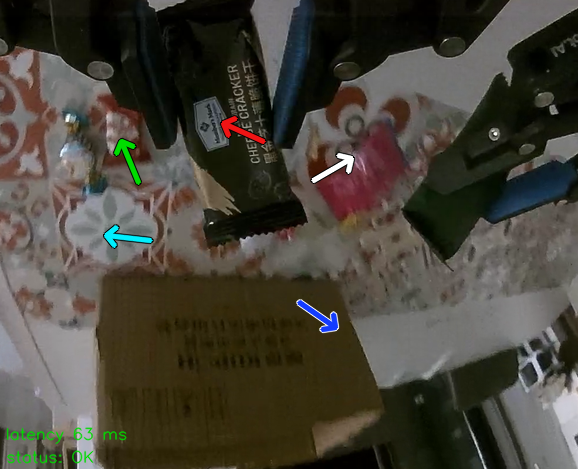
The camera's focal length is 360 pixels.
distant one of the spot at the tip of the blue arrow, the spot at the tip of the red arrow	The spot at the tip of the blue arrow.
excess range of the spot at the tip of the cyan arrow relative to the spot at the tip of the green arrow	6.5 centimetres.
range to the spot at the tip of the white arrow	27.2 centimetres.
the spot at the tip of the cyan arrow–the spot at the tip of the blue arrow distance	21.7 centimetres.
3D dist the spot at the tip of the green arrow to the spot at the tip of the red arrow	11.8 centimetres.
